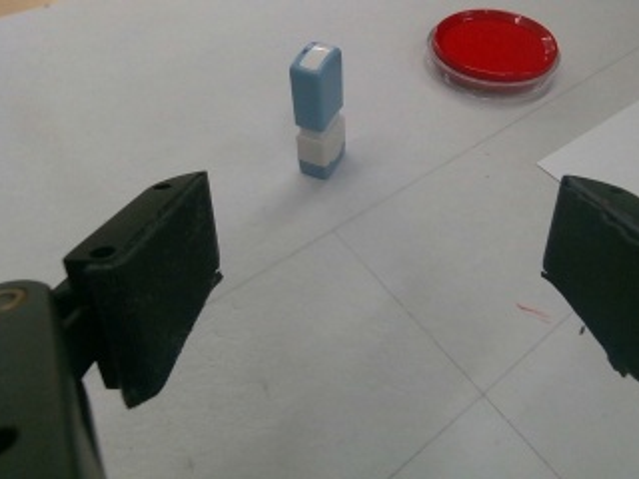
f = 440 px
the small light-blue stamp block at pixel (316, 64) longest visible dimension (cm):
3.5
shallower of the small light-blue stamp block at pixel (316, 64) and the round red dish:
small light-blue stamp block
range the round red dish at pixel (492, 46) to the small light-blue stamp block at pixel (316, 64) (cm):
14.3
